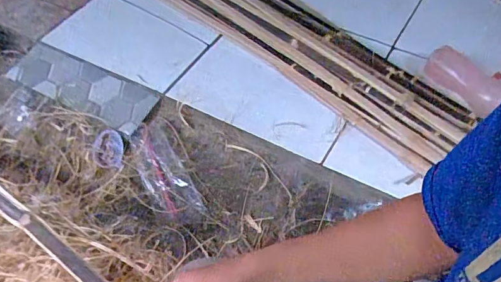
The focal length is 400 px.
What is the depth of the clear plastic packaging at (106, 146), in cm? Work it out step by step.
Edges: (108, 128), (108, 168)
True size ≈ 8.9 cm
Size in pixels = 168 - 128 = 40 px
Depth = focal length · true size / size in pixels = 400 · 8.9 / 40 = 89.0 cm
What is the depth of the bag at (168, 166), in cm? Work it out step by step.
Edges: (141, 124), (194, 222)
True size ≈ 23.5 cm
Size in pixels = √((194 - 141)² + (222 - 124)²) = 111 px
Depth = focal length · true size / size in pixels = 400 · 23.5 / 111 = 84.7 cm
